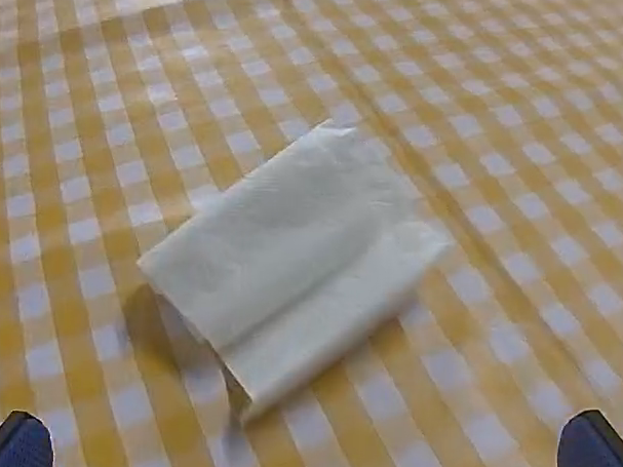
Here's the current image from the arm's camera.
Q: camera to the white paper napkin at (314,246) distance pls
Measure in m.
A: Approximately 0.178 meters.
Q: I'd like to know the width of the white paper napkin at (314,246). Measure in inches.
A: Approximately 3.1 inches.
